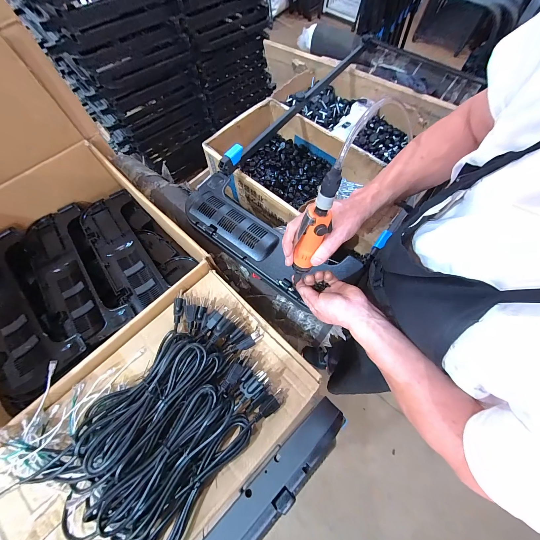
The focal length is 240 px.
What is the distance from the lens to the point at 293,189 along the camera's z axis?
91.4 cm

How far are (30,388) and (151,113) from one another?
148.8cm

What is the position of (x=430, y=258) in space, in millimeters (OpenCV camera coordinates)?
(205, -15, 312)

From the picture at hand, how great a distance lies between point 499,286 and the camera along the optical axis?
239 mm

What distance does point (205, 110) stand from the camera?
145.7 centimetres

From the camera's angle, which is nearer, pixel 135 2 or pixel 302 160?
pixel 302 160

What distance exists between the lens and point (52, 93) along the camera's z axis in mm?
609

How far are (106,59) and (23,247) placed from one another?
3.329 ft

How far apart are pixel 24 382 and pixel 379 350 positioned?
717 mm

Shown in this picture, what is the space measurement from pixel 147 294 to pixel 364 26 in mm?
1292

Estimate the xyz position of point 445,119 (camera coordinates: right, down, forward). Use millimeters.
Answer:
(290, -249, 403)

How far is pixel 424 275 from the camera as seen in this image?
32.2 centimetres

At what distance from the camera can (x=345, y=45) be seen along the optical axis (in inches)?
40.91

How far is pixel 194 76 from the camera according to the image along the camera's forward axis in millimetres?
1389

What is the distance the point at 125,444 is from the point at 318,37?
1.460 metres

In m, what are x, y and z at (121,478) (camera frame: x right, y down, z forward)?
(-0.233, 0.326, 0.381)

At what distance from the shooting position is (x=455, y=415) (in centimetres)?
33.3

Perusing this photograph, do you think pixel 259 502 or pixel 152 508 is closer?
pixel 259 502

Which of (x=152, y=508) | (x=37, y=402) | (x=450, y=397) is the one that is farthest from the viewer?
(x=37, y=402)

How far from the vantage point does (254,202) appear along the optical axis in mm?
807

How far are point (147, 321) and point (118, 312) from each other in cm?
15.5

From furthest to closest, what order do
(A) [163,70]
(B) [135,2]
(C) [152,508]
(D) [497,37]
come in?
(A) [163,70]
(B) [135,2]
(D) [497,37]
(C) [152,508]

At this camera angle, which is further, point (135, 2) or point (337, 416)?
point (135, 2)
